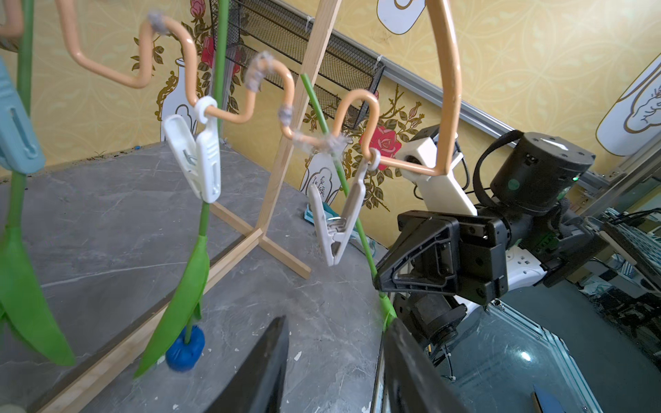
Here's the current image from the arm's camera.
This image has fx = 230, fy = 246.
How far off is the spot at (567, 130) from whoever took this picture? Approximately 52 cm
Find the depth of the spot at (377, 385). Approximately 39 cm
So how far away from us is the spot at (96, 256) in this picture? Approximately 36 cm
Depth reading at the spot at (257, 301)? Approximately 42 cm
Ranking the spot at (350, 66) and the spot at (323, 344) by distance from the camera, which comes out farther? The spot at (350, 66)
Along the viewing direction, how far away is the spot at (171, 267)? Approximately 40 cm
Estimate the distance that separates the spot at (171, 267) and the spot at (96, 256). Approximately 11 cm
